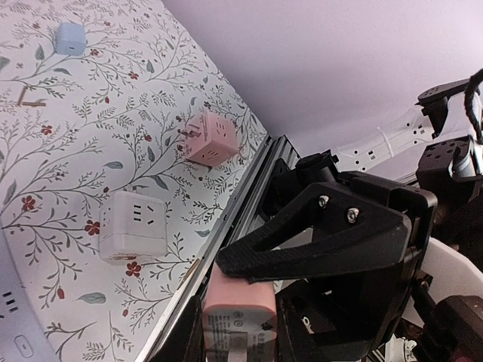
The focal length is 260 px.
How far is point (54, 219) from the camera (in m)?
0.207
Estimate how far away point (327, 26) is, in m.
0.508
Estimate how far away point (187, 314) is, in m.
0.078
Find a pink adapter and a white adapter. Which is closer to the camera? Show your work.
Pink adapter: pixel (207, 137), depth ≈ 35.7 cm
White adapter: pixel (134, 225), depth ≈ 21.7 cm
Depths: 21.7 < 35.7
Closer: white adapter
